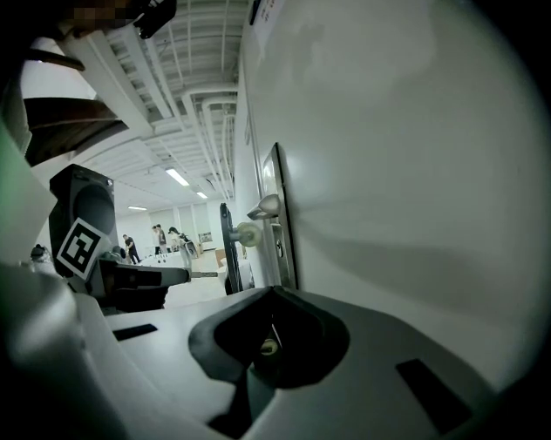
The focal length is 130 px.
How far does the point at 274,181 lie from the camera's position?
24.3 centimetres

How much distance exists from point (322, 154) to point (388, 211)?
8.5 centimetres

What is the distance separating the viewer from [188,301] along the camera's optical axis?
1857 mm

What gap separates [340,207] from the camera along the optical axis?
0.116 meters

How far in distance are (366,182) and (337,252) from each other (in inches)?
2.93

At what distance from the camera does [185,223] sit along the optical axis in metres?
5.212

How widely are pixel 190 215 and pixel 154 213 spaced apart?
5.733 feet

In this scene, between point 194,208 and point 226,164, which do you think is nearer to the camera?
point 226,164

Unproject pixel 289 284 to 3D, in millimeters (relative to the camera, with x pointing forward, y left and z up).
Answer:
(253, -28, -132)

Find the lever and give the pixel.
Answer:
(268, 206)

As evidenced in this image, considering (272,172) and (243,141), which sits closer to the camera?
(272,172)

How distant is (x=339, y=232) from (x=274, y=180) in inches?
6.36

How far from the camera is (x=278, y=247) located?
0.896ft

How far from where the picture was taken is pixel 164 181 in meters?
2.828

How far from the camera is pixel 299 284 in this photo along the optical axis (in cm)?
23.5

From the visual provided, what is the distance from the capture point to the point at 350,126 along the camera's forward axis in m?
0.085

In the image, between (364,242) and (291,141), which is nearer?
(364,242)

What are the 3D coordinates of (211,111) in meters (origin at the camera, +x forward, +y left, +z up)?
(1.115, 0.692, 1.179)
